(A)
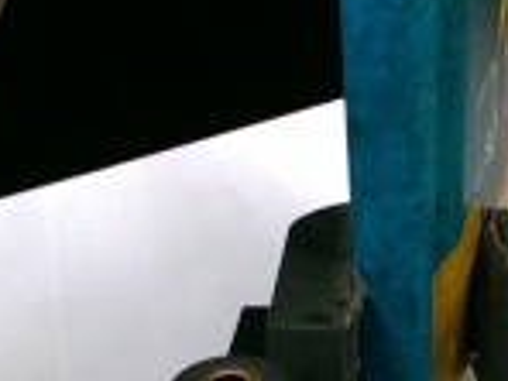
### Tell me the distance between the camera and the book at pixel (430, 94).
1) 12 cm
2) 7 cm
2

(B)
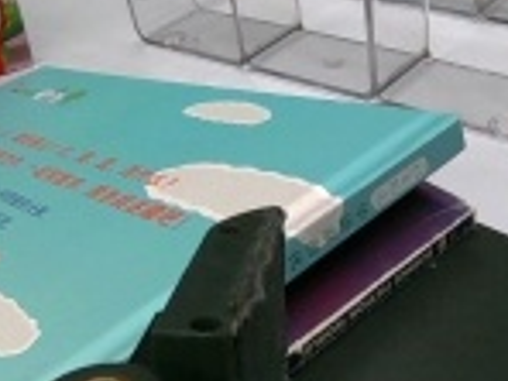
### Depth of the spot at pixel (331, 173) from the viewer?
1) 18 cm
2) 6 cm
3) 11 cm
1

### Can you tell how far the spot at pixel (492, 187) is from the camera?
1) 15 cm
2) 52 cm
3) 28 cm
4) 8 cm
3

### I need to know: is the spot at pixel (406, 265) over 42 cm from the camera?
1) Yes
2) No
2

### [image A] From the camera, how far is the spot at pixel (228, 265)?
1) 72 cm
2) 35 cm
2

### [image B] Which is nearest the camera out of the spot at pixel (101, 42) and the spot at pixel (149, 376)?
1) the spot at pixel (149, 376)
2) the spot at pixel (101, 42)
1

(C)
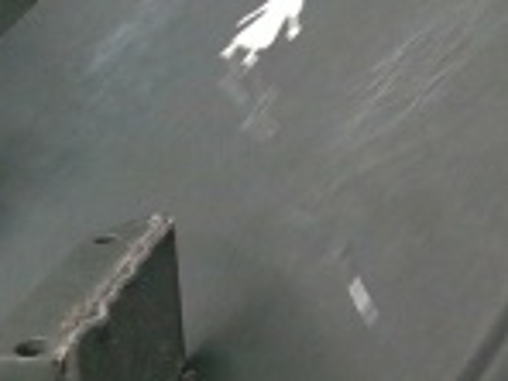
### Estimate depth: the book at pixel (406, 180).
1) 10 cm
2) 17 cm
1

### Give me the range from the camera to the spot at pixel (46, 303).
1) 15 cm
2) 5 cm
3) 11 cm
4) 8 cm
4

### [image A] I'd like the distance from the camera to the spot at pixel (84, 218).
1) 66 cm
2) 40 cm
2

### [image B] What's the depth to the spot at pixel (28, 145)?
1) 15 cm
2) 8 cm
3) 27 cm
3

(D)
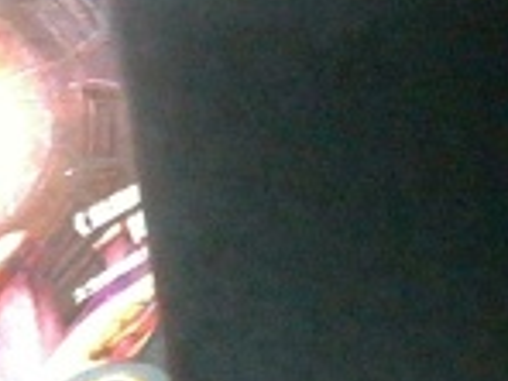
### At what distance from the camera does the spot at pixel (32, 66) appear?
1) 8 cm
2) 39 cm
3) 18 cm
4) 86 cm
3

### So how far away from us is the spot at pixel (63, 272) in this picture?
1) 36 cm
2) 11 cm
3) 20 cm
3

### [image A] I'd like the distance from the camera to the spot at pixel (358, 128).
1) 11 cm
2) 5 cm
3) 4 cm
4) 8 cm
4

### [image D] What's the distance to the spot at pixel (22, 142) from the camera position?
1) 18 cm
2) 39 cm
1

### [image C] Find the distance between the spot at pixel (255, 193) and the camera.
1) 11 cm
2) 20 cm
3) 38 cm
1

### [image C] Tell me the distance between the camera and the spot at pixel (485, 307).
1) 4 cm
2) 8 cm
2

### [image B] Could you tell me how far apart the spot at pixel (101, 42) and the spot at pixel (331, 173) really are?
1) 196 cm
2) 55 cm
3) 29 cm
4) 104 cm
3

